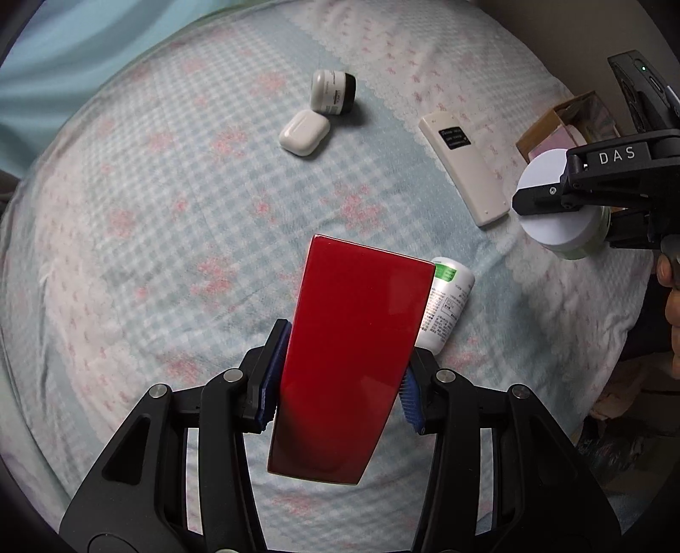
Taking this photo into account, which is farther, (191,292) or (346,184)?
(346,184)

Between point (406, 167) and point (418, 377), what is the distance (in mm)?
256

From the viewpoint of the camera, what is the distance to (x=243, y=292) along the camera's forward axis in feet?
0.790

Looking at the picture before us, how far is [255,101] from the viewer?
0.280m

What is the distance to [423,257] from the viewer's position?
26.5cm

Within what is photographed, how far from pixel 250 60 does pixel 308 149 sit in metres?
0.208

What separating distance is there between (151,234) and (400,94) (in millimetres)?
362

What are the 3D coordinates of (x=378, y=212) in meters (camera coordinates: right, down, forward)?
(0.039, -0.049, 0.269)

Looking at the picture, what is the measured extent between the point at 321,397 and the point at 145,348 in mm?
253

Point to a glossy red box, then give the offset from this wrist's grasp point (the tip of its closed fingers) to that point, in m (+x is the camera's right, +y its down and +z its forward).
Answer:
(349, 362), offset (0.003, -0.001, -0.050)

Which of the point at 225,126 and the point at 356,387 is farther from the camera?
the point at 225,126

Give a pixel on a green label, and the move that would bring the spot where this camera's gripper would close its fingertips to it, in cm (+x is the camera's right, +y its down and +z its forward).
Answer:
[446,273], offset (9.4, -2.3, 9.0)

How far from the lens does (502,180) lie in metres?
0.295

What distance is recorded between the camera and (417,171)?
28.4cm

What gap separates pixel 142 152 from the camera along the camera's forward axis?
25.4 cm

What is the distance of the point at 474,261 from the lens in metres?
0.269

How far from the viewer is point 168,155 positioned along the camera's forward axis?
0.843ft

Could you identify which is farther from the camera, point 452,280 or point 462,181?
point 462,181

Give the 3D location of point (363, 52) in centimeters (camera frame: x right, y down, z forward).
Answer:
(3.5, -32.2, 31.4)
